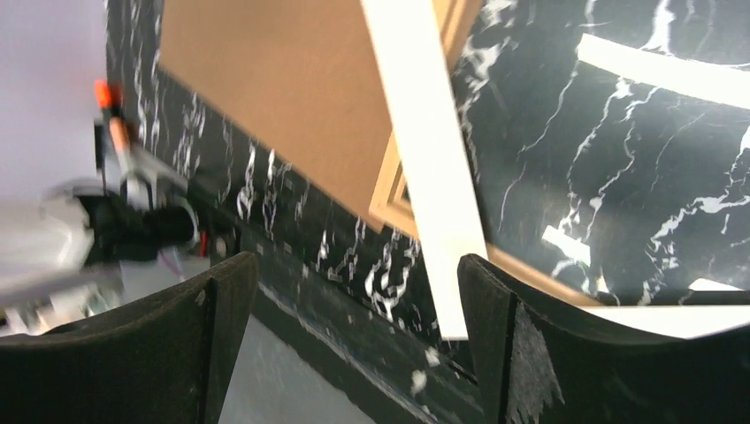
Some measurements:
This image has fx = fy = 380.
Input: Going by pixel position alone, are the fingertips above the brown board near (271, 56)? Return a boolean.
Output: false
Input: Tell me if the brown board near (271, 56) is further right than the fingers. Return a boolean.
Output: false
